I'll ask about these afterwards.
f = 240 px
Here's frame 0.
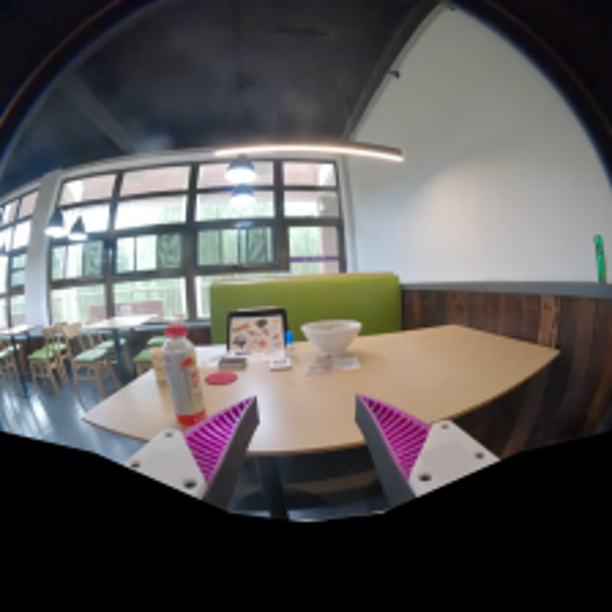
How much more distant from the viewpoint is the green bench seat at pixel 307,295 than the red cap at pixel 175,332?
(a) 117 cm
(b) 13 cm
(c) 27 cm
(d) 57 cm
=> (a)
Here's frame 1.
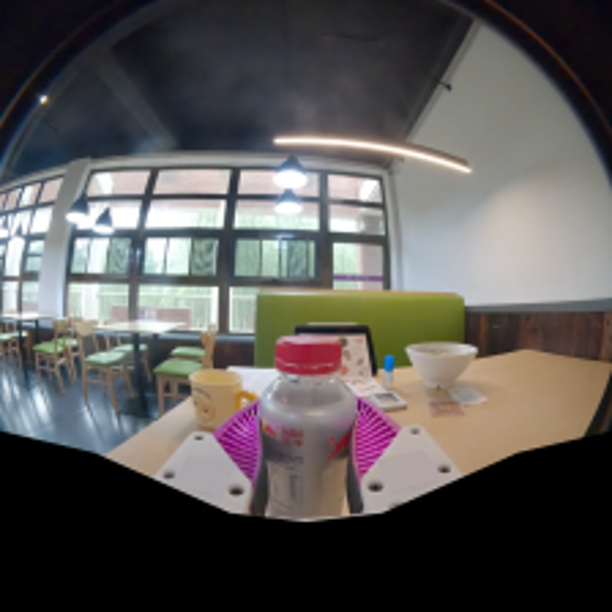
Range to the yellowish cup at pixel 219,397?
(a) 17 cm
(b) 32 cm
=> (b)
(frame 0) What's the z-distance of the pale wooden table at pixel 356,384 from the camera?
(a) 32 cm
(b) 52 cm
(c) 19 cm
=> (b)
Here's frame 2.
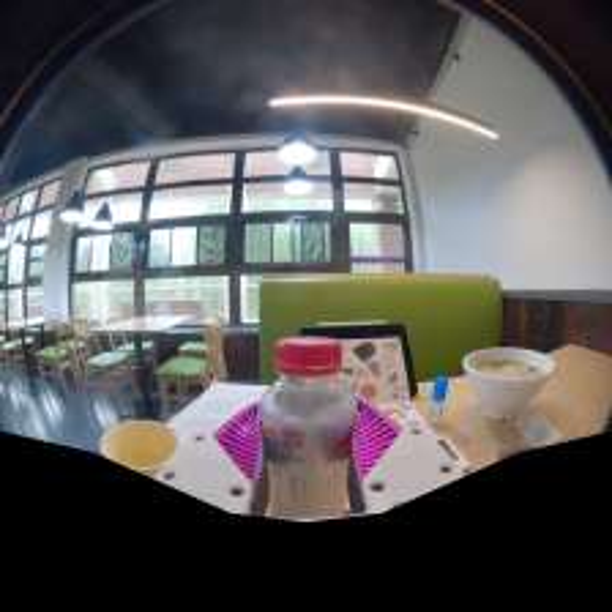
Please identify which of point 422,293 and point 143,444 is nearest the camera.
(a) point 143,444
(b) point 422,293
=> (a)
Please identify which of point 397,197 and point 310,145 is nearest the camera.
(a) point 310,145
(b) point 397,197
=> (a)
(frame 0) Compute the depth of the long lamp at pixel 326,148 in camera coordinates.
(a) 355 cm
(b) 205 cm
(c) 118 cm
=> (c)
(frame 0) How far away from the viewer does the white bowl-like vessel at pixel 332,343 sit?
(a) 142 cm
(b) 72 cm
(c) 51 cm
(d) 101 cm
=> (b)
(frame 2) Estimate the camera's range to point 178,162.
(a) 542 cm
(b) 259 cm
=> (b)
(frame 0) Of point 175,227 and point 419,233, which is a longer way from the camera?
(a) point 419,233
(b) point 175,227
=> (b)
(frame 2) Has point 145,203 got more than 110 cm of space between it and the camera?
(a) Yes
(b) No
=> (a)
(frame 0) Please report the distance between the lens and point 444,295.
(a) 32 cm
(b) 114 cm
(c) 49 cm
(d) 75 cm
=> (b)
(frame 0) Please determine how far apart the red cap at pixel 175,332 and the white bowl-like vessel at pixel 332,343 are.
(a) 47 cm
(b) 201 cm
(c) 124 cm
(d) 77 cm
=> (a)
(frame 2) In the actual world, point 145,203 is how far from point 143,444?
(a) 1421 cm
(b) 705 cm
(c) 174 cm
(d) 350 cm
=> (d)
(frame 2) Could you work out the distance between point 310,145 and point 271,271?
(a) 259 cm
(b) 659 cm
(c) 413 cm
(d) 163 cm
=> (d)
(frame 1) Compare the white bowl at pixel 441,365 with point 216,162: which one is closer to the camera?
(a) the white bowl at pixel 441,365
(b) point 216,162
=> (a)
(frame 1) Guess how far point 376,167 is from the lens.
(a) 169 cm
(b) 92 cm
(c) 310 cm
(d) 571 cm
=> (c)
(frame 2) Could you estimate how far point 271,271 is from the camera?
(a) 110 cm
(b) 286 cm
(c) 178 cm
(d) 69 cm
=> (b)
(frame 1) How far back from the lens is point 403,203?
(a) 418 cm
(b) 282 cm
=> (b)
